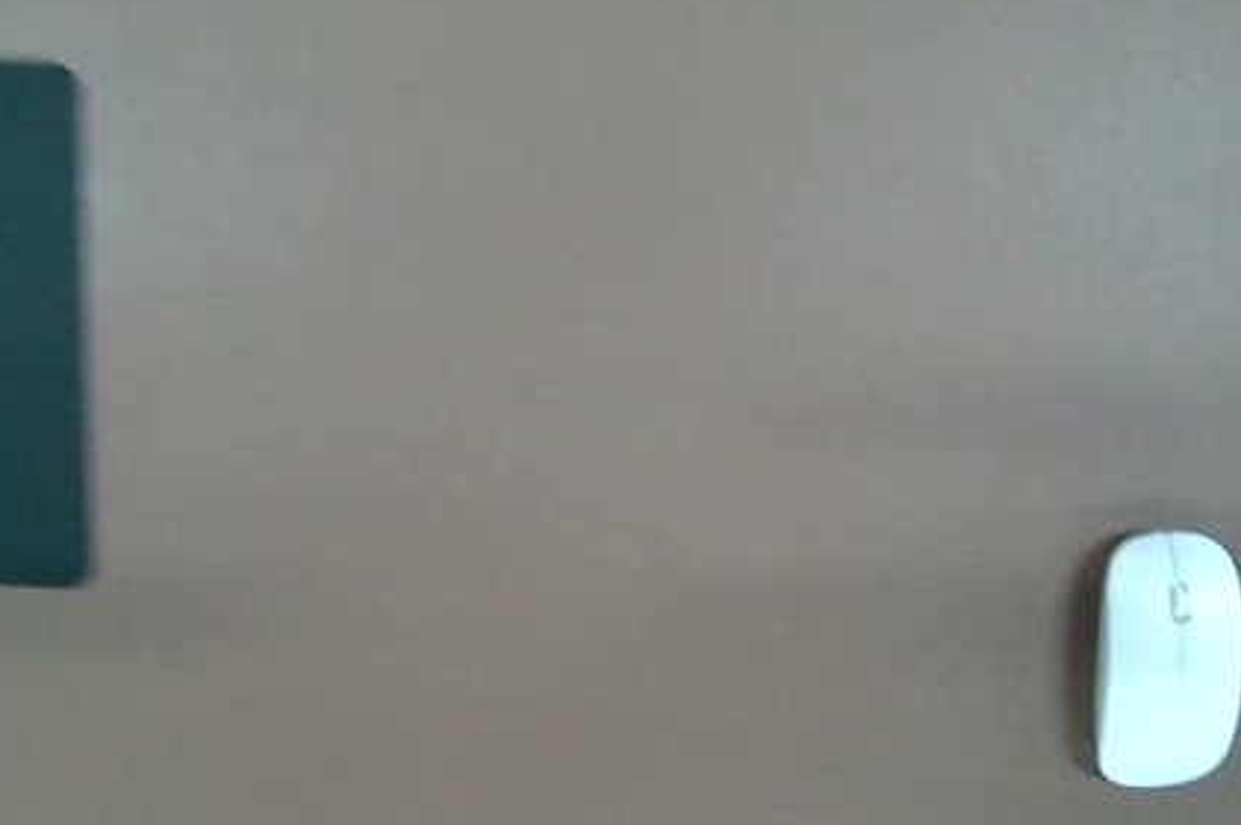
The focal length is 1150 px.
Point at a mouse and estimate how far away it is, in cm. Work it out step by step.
Position in the image: (1171, 652)
Edges: (1170, 531), (1170, 785)
Span in the image = 785 − 531 = 254 px
Physical span ≈ 11.1 cm
Distance from the camera = focal length × physical span / span in the image = 1150 × 11.1 / 254 = 50.3 cm
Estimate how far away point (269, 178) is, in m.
0.44
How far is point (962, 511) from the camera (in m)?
0.48
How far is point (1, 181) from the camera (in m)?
0.44
